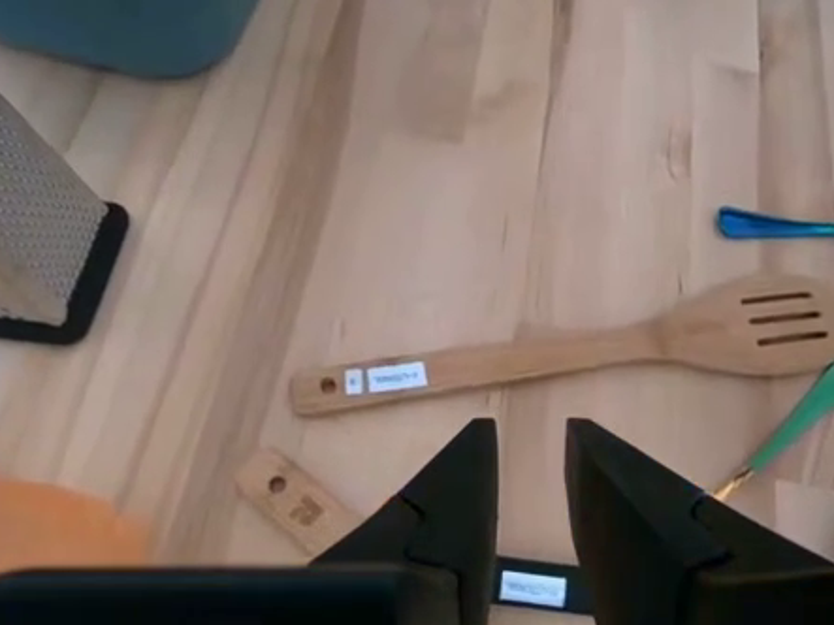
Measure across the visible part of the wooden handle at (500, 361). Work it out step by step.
True size ≈ 18.7 cm
Endpoints: (290, 396), (654, 336)
Size in pixels = √((654 − 290)² + (396 − 336)²) = 369 px
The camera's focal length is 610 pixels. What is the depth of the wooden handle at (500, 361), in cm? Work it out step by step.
Distance = focal length × true size ÷ size in pixels = 610 × 18.7 ÷ 369 = 30.9 cm
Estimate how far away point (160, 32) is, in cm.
31.4
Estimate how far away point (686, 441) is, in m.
0.308
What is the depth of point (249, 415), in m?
0.288
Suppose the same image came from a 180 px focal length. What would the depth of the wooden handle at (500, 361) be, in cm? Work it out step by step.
Distance = focal length × true size ÷ size in pixels = 180 × 18.7 ÷ 369 = 9.1 cm
